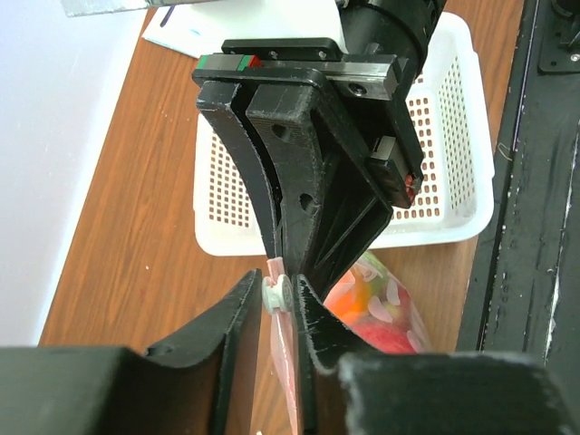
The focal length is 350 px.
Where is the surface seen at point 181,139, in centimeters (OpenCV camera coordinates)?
(-20.8, -14.8, 64.1)

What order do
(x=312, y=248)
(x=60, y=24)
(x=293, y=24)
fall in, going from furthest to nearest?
(x=60, y=24) → (x=312, y=248) → (x=293, y=24)

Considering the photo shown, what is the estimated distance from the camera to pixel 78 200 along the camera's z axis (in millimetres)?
703

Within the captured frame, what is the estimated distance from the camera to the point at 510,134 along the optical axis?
444mm

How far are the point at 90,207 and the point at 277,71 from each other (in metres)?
0.706

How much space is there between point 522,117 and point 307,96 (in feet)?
1.474

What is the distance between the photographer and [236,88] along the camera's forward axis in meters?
0.121

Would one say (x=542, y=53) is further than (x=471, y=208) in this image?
Yes

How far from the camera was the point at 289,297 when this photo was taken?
14.9 cm

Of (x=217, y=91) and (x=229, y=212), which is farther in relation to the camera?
(x=229, y=212)

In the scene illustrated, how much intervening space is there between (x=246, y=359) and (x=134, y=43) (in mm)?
838

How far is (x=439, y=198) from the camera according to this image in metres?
0.457

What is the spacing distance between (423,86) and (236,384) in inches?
20.10

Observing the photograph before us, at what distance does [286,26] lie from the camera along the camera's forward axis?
0.374 ft

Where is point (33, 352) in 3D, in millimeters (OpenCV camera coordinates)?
(-25, 13, 34)

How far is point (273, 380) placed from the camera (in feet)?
1.618

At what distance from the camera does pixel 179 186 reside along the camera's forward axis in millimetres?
621
